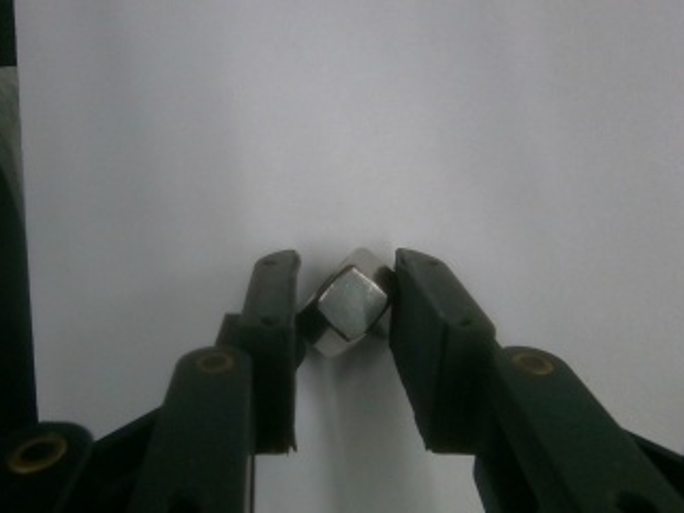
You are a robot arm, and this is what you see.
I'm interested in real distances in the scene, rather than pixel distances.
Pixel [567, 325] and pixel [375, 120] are 7 cm apart.
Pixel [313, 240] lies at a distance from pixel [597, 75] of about 8 cm.
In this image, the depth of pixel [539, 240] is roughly 12 cm.
